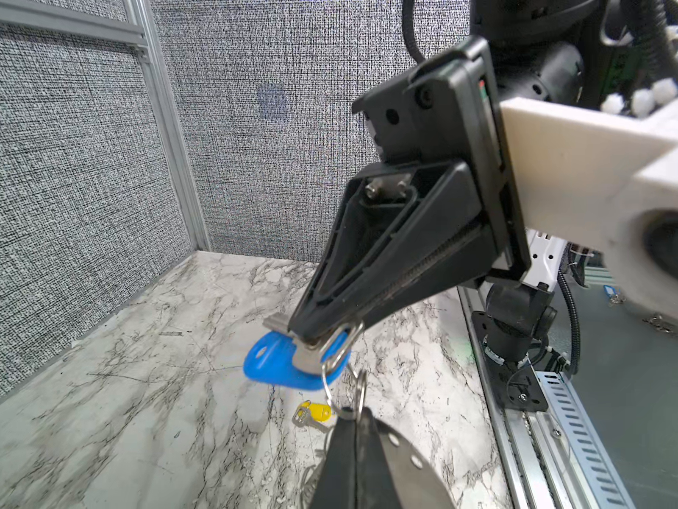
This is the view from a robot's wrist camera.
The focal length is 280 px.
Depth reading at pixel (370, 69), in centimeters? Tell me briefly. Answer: 60.3 cm.
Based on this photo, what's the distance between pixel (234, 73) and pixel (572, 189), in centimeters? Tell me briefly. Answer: It's about 74.5 cm.
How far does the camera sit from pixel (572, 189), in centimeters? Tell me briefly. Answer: Depth: 9.3 cm.
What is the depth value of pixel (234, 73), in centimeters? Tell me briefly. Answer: 66.5 cm.
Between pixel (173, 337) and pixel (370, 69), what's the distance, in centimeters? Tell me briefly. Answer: Around 63.4 cm, point to point.
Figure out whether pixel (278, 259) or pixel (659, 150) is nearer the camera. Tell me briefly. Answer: It looks like pixel (659, 150) is nearer.
